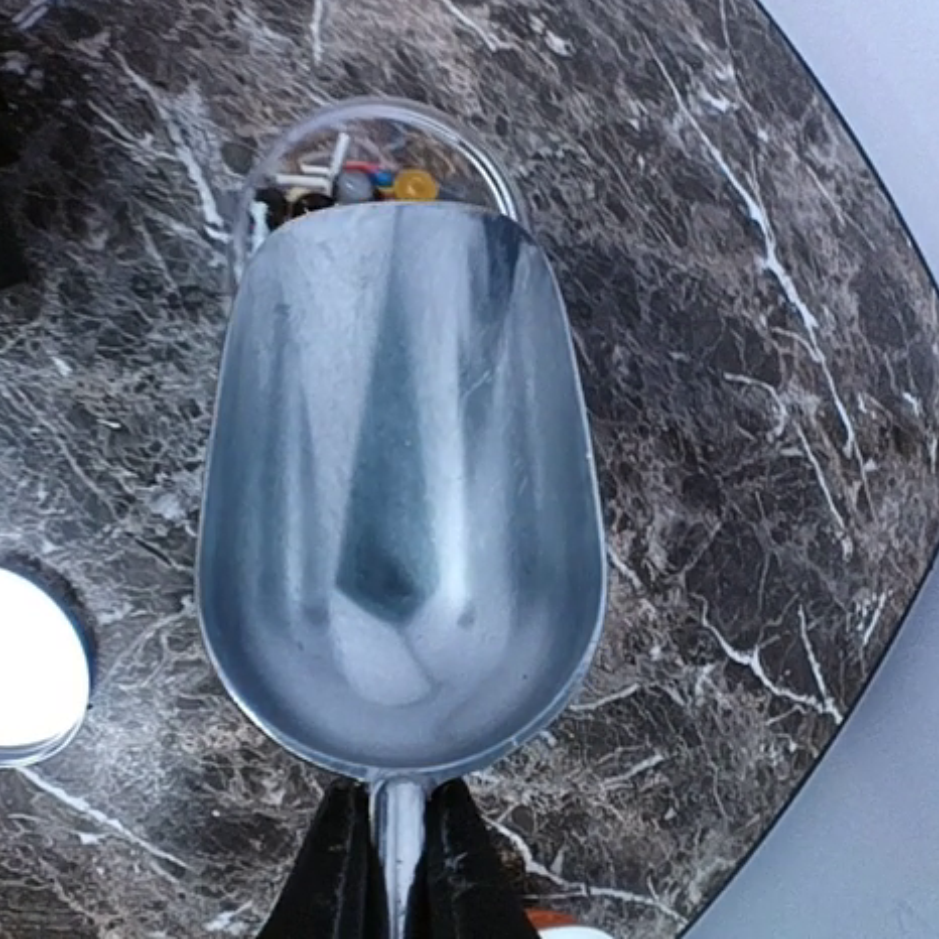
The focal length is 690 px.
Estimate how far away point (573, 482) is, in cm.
10.3
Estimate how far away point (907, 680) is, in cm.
42.2
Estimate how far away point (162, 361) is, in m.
0.258
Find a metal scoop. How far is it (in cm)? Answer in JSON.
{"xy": [404, 530], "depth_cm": 10.7}
